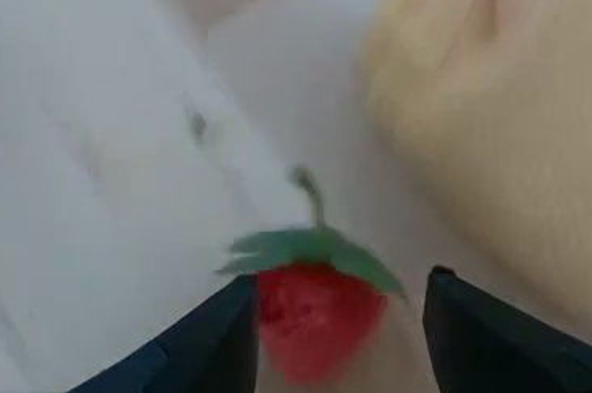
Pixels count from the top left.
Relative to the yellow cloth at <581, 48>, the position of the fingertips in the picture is lower.
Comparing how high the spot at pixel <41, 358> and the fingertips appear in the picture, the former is lower.
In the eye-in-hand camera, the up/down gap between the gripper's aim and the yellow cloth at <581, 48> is 4.9cm up.
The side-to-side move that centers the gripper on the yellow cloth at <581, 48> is 5.7cm to the right.
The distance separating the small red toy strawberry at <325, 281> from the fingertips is 1.3cm.
